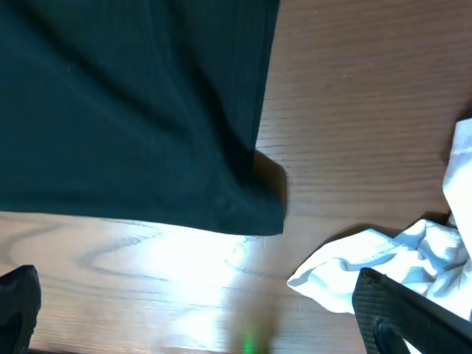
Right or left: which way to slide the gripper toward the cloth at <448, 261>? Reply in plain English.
To reach the cloth at <448, 261>, the hand has to go right.
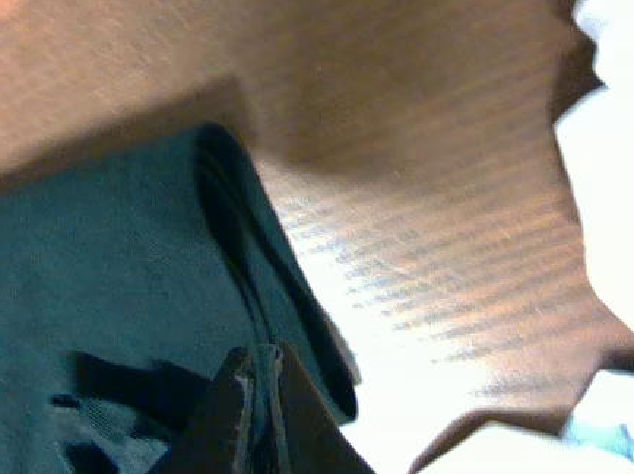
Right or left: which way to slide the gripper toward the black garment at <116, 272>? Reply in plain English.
To reach the black garment at <116, 272>, the hand has to go left.
